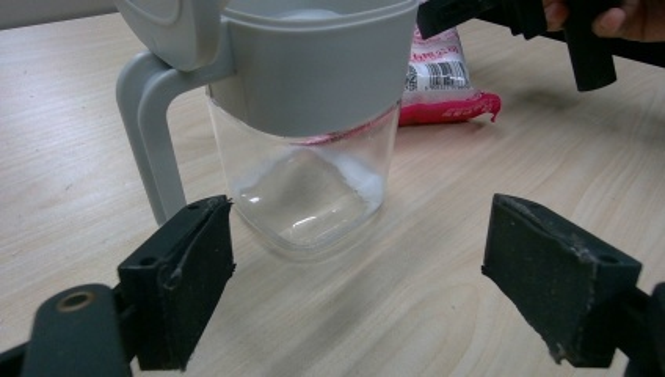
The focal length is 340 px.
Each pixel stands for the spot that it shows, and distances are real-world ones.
The point at <508, 307> to the point at <317, 352>, how far?
~8.5 centimetres.
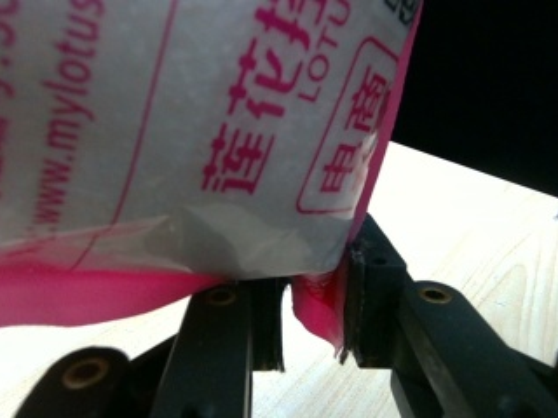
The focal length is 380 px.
The point at <407, 173> to the point at <497, 183>, how far?
~7.4 centimetres.
